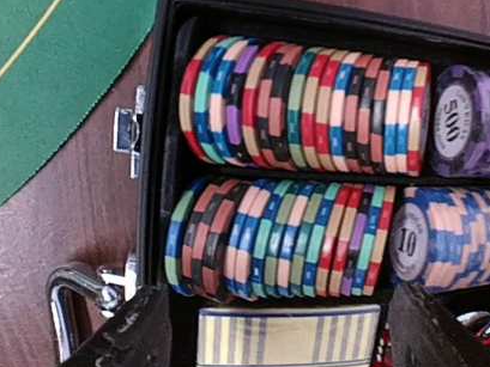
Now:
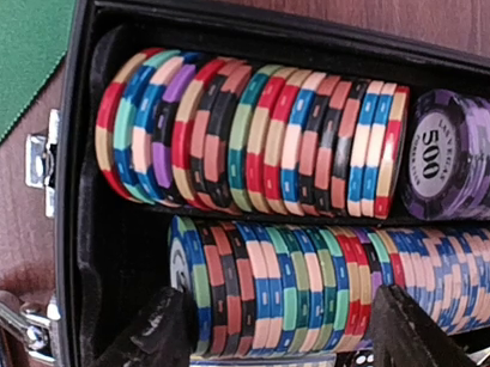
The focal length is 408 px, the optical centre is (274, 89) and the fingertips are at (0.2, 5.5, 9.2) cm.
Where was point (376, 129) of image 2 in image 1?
[404, 94]
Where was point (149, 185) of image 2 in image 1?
[222, 143]
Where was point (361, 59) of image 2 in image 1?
[389, 42]
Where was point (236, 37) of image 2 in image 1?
[287, 26]
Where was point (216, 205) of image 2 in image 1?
[276, 160]
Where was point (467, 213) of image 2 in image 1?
[486, 167]
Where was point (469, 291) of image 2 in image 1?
out of view
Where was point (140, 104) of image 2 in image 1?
[216, 75]
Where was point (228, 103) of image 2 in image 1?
[286, 73]
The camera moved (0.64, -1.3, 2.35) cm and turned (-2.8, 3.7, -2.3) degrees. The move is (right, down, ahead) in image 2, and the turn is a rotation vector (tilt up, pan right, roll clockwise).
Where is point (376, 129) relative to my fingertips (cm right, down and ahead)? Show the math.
Same point in image 1: (404, 94)
Lens distortion: small
Corrected for the turn = (404, 94) rotated by (2.8, -3.7, 2.3) degrees = (376, 79)
Shift in y = 79 - 129 = -50 px
Pixels from centre = 79 - 89 = -10 px
Depth = (focal length * move down - pixels from centre * move ahead) / shift = (408 * (-1.3) - (-10) * 2.35) / (-50) = (-530.4 - (-23.5)) / (-50) = -506.9 / (-50) = 10.1 cm
Right of the camera = (x - centre x) * depth / focal length = (376 - 274) * 10.1 / 408 = 2.5 cm
Down from the camera = (y - centre y) * depth / focal length = (129 - 89) * 10.1 / 408 = 1.0 cm
From the fingertips = (right, down, depth) - fingertips = (2.5, 1.0, 10.1) - (0.2, 5.5, 9.2) = (2.3, -4.5, 0.9) cm
Would the fingertips close on that exact spot? no
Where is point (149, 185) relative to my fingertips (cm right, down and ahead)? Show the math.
Same point in image 1: (222, 143)
Lens distortion: small
Corrected for the turn = (222, 143) rotated by (2.8, -3.7, 2.3) degrees = (194, 121)
Shift in y = 121 - 185 = -64 px
Pixels from centre = 121 - 89 = 32 px
Depth = (focal length * move down - pixels from centre * move ahead) / shift = (408 * (-1.3) - 32 * 2.35) / (-64) = (-530.4 - 75.2) / (-64) = -605.6 / (-64) = 9.5 cm
Right of the camera ~ -3.0 cm
Down from the camera ~ 2.4 cm
From the fingertips = (right, down, depth) - fingertips = (-3.0, 2.4, 9.5) - (0.2, 5.5, 9.2) = (-3.2, -3.1, 0.3) cm
Would the fingertips close on that exact spot? no
